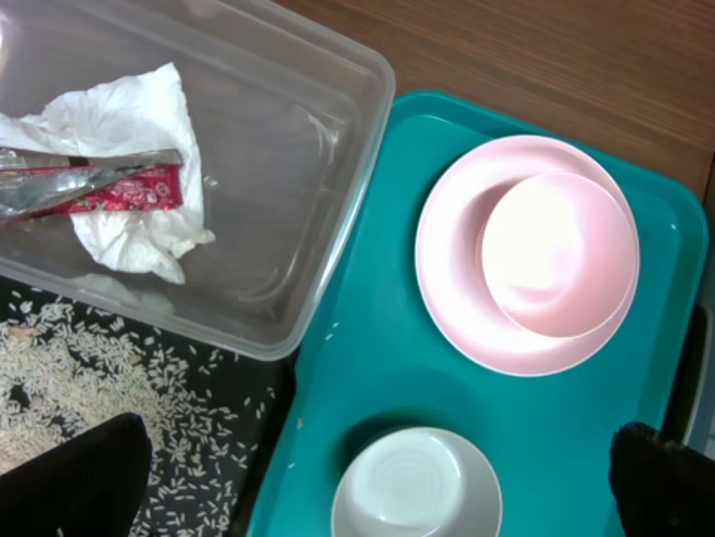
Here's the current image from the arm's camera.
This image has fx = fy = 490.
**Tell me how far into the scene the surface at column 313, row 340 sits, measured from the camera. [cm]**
~36.9 centimetres

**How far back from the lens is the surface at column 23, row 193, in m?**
~0.264 metres

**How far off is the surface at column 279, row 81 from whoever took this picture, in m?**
~0.368 metres

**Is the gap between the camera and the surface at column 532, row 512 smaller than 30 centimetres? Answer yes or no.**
No

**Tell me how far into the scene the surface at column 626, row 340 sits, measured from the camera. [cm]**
~39.7 centimetres

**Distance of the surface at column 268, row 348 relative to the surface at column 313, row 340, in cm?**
~10.4 centimetres

